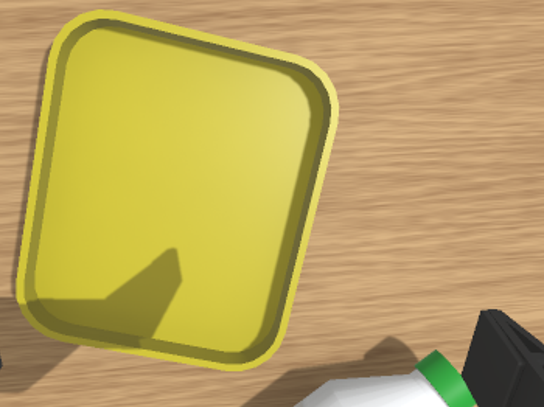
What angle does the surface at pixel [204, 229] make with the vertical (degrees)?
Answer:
90°
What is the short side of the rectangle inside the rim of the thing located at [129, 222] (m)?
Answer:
0.12 metres
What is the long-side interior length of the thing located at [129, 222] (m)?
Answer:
0.15 metres
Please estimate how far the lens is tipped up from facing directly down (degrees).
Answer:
10°
